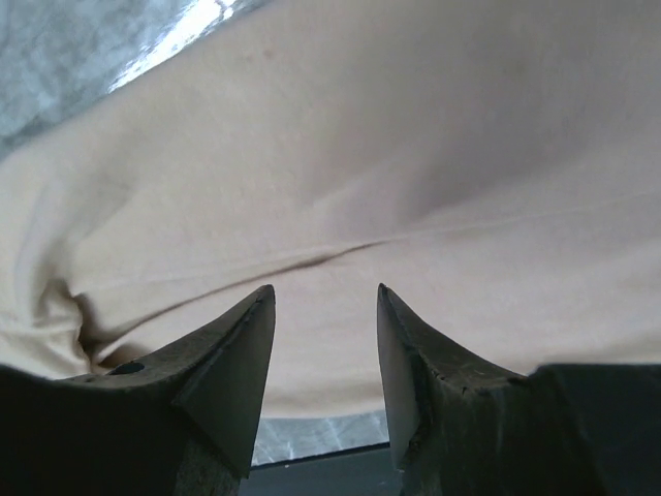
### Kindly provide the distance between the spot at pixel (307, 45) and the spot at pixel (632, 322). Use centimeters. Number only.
19.8

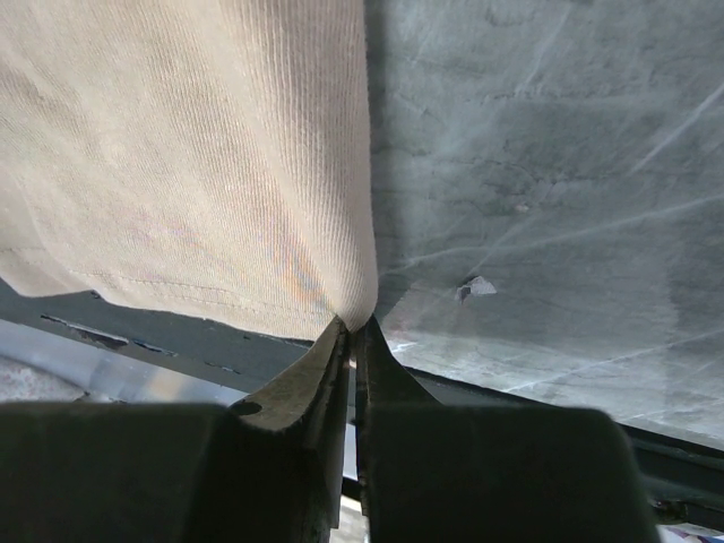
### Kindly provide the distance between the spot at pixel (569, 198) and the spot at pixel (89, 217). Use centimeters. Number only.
13.3

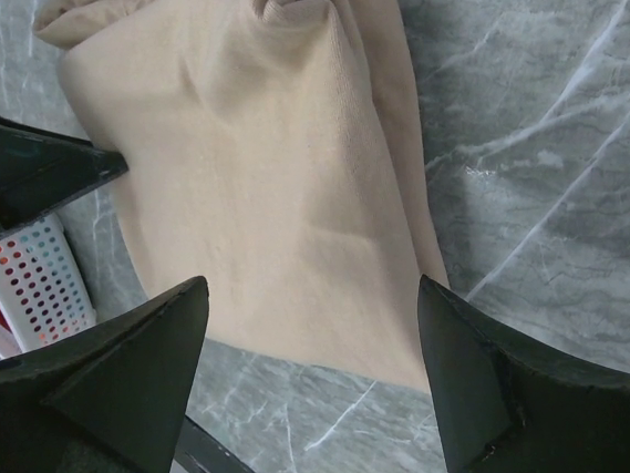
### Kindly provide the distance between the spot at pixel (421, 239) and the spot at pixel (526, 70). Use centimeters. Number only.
7.3

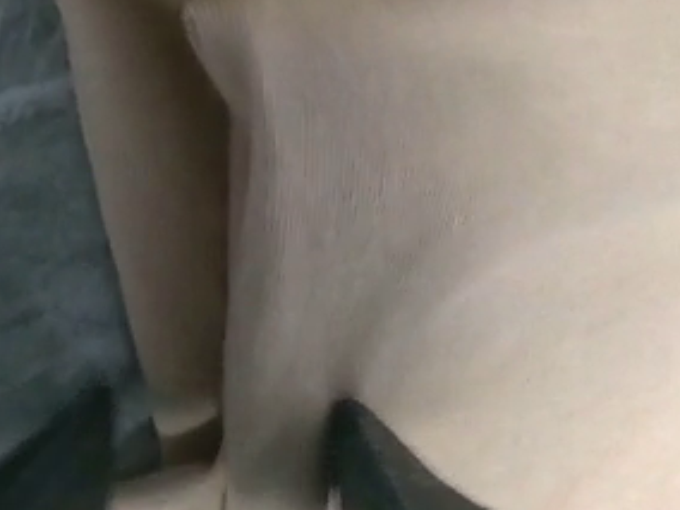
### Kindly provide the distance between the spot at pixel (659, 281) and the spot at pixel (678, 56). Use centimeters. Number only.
4.8

